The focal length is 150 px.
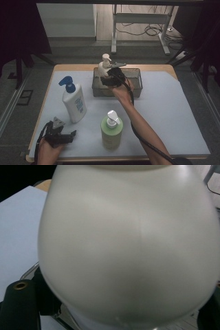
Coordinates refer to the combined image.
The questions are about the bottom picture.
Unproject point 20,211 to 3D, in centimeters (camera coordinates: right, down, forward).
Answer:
(-19.5, -7.9, 30.8)

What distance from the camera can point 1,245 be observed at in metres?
0.250

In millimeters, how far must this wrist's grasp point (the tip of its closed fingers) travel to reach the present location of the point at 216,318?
70

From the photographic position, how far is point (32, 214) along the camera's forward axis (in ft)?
1.001

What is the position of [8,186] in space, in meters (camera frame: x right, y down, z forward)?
(-0.733, -0.438, 1.007)

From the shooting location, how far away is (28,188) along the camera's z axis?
1.190 feet

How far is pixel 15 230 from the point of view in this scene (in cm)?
27.3

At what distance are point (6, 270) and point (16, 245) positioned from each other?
0.163 feet

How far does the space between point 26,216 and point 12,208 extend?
50 mm

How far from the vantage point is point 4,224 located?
0.926 feet

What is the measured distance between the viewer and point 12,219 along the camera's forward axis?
29.2 centimetres

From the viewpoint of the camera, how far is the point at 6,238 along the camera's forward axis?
261 mm

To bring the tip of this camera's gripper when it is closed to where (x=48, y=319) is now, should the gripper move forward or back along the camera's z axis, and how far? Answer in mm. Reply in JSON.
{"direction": "forward", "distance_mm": 71}

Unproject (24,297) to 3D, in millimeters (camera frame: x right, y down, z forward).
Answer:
(-36, 21, 59)

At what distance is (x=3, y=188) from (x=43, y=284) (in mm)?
1231

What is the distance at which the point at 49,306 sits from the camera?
71 mm

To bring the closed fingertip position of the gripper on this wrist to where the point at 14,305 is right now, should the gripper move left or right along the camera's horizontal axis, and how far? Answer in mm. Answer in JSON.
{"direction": "left", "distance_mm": 36}

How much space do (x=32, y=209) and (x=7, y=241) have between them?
0.095 m

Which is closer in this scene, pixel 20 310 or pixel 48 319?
pixel 20 310

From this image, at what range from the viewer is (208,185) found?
162.1 centimetres

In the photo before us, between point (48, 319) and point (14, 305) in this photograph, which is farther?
point (48, 319)

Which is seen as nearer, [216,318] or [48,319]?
[216,318]

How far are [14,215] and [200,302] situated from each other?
0.348m

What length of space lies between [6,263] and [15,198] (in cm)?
18.9

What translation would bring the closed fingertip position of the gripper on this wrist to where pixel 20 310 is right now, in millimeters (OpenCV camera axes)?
(-32, 17, -60)
